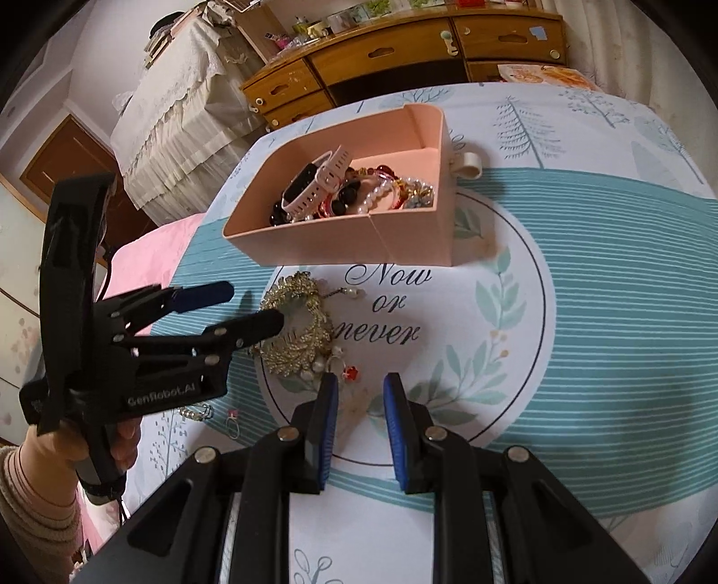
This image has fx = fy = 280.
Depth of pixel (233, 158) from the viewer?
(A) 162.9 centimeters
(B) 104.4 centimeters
B
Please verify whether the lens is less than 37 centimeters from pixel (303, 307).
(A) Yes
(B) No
A
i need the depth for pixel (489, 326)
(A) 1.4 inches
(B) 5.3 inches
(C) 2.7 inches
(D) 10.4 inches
B
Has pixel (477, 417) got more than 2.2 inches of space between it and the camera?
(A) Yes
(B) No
A
